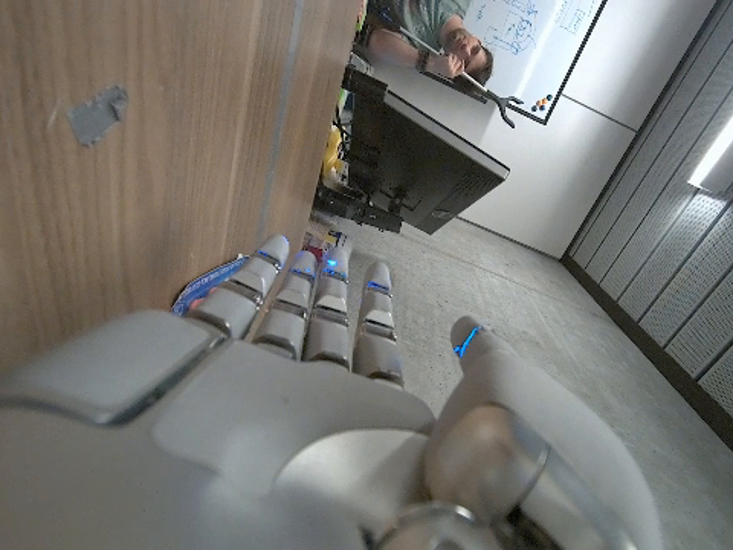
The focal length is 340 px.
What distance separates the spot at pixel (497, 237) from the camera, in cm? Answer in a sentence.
Seen from the camera, the spot at pixel (497, 237) lies at a depth of 223.5cm.
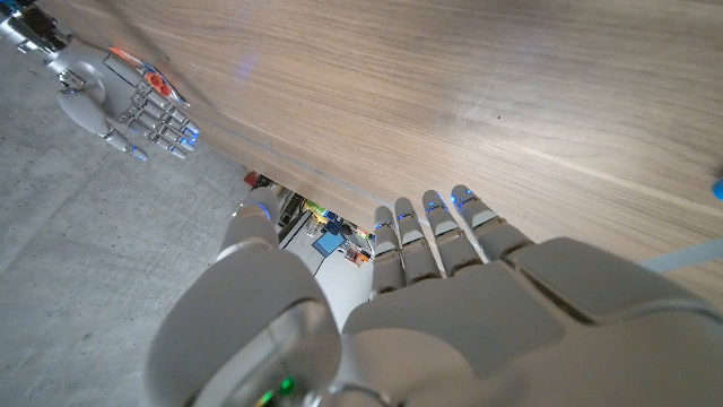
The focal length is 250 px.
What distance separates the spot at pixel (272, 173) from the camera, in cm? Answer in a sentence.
Seen from the camera, the spot at pixel (272, 173) lies at a depth of 61.2cm.
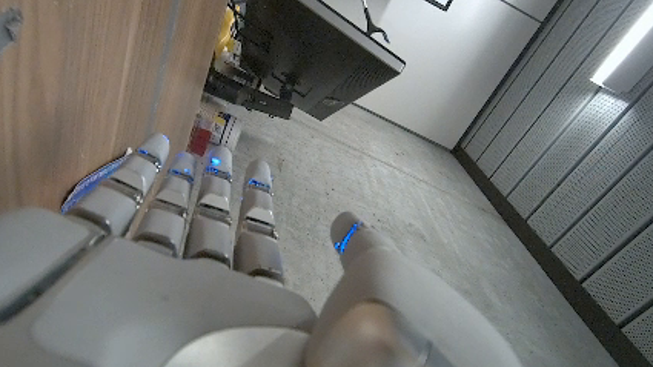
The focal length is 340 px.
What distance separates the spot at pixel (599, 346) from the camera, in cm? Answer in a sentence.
Seen from the camera, the spot at pixel (599, 346) lies at a depth of 134.3cm.
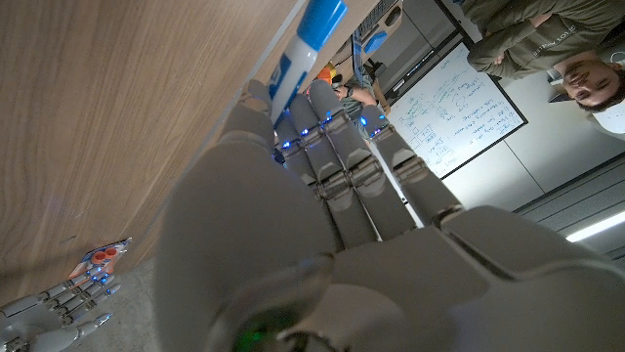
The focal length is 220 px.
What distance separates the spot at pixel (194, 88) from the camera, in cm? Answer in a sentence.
Seen from the camera, the spot at pixel (194, 88) lies at a depth of 38.4cm.
